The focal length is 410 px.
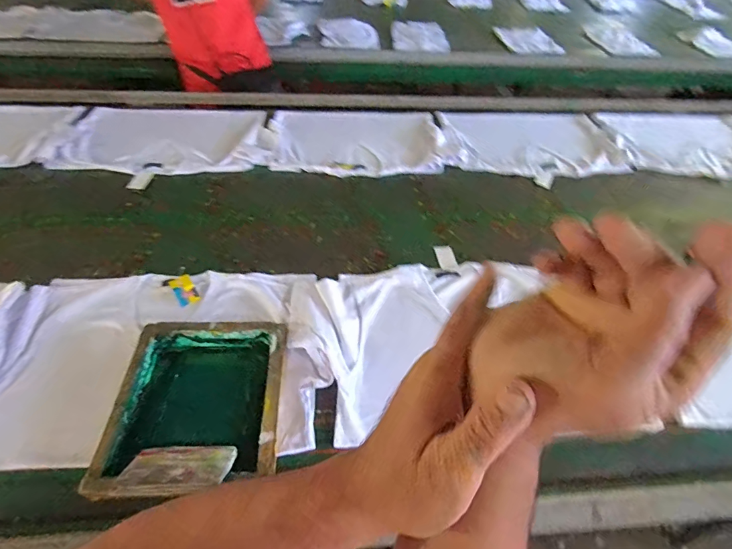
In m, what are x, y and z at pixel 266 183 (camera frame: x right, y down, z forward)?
(-0.255, -0.233, 1.064)

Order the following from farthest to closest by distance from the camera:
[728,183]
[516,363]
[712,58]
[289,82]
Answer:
[712,58], [289,82], [728,183], [516,363]

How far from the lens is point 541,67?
5.708ft

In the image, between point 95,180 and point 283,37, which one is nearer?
point 95,180

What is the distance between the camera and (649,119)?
1416 millimetres

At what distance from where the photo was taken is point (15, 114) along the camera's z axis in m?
1.294

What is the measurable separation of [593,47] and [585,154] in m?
1.074

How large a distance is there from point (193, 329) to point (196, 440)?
187mm

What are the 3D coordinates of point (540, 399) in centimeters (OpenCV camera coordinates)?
(8.4, 6.0, 19.8)

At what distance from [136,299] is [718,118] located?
1.885 m

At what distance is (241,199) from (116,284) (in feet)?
1.120

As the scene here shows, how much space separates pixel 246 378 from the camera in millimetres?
688

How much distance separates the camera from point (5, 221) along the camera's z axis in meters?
0.907

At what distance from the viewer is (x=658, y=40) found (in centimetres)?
205.0

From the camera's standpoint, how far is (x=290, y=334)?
2.344 feet

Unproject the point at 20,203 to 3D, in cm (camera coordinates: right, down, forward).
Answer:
(-78.1, -16.1, 93.6)

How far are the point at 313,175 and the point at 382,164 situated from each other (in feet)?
0.649

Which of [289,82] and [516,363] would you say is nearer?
[516,363]

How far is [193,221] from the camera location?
94.3 cm

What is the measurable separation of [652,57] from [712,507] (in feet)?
6.569

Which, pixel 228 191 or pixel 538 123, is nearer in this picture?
pixel 228 191

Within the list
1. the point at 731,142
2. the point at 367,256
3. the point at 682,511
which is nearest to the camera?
the point at 682,511

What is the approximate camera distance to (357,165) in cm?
112.3
